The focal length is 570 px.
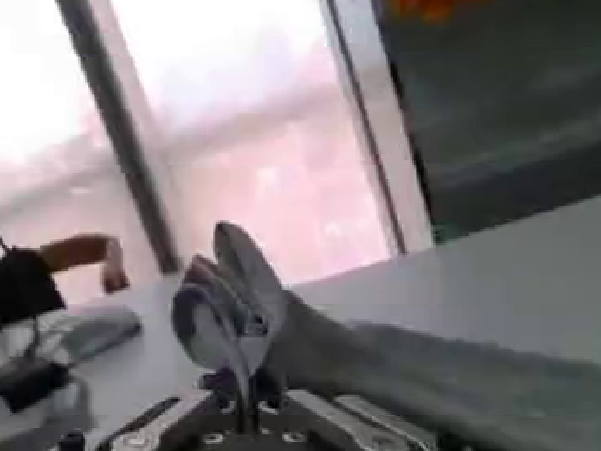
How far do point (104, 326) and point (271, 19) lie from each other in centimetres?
120.7

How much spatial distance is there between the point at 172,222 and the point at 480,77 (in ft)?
3.182

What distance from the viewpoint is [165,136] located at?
173.9 centimetres

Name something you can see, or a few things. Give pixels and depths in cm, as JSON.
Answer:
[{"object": "grey cloth", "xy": [516, 392], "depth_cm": 35.2}]

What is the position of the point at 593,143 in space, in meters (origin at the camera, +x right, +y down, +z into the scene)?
(0.532, -0.151, 1.156)

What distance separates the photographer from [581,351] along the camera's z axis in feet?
1.317

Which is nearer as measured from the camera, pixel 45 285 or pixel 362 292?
pixel 362 292

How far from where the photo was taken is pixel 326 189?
1767 mm

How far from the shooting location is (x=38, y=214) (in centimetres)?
180.5

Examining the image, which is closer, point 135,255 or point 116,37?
point 116,37

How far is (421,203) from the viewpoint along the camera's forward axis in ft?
3.550

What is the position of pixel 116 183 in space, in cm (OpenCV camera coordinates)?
(-59.3, -13.7, 178.4)

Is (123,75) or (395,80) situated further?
(123,75)

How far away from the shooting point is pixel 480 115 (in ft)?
4.914

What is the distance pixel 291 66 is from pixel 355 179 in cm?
38.0

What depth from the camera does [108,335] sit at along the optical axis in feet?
2.158

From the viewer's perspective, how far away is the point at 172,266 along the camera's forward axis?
1835 millimetres

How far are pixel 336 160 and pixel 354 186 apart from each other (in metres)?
0.096
